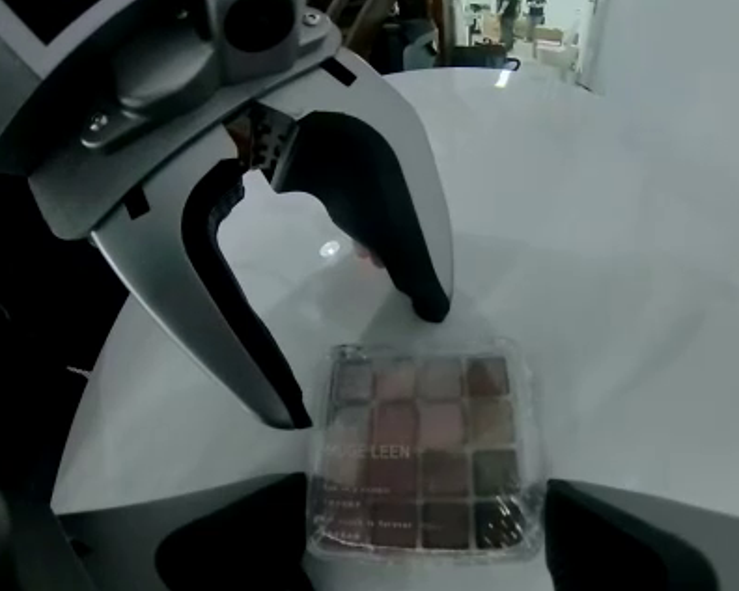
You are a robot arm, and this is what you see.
- point (450, 342) depth (from camera) (centimetres): 12.3
- point (553, 468) distance to camera (centimetres): 7.8
- 3D distance between point (417, 409) and point (236, 267) (centimetres): 17.3
- point (236, 267) z-depth (centimetres): 20.2
- distant one of point (295, 269), point (469, 84): point (469, 84)
- point (417, 409) distance to camera (centimetres): 8.1
- point (499, 394) depth (from camera) (centimetres): 10.1
- est. distance point (469, 84) to point (499, 394) (centimetres): 39.7
